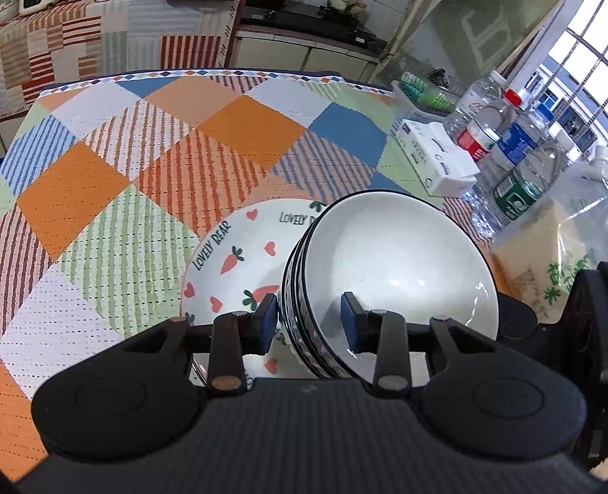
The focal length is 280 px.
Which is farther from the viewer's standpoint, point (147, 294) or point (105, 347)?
point (147, 294)

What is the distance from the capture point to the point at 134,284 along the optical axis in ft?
0.720

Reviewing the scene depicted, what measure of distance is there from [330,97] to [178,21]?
83.4 centimetres

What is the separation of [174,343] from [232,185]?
0.842ft

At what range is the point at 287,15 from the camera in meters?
0.972

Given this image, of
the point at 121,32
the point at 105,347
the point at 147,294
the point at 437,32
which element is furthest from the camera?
the point at 437,32

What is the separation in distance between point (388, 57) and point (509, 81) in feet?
1.760

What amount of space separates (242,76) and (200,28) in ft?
2.399

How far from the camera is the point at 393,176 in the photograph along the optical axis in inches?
16.33

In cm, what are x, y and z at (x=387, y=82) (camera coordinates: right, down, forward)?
(36.1, -69.0, 110.9)

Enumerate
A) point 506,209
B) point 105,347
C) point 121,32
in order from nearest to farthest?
1. point 105,347
2. point 506,209
3. point 121,32

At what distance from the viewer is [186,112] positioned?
0.354 meters

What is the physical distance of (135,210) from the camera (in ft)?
0.838

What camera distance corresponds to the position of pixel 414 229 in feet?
0.573

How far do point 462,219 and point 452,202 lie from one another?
33 millimetres

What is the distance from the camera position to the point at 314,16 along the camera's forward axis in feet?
3.429

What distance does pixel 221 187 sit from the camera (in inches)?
12.03

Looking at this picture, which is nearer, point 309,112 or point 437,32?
point 309,112

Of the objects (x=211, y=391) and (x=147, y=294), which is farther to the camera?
(x=147, y=294)

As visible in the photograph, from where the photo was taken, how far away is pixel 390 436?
0.044 m

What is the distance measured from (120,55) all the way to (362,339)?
4.221 feet

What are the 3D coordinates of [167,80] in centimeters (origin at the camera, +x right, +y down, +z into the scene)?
(-23.7, -26.2, 38.5)

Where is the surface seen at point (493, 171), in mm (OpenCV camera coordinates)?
(303, -105, 382)
